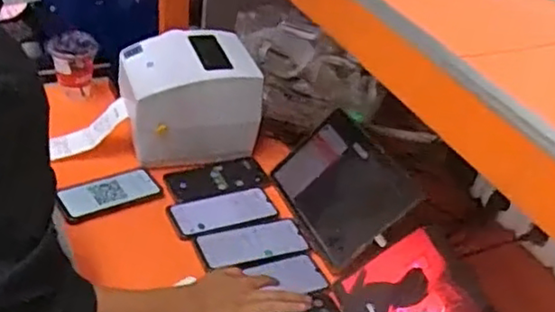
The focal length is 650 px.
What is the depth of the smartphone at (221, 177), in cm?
113.7
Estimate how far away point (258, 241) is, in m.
1.000
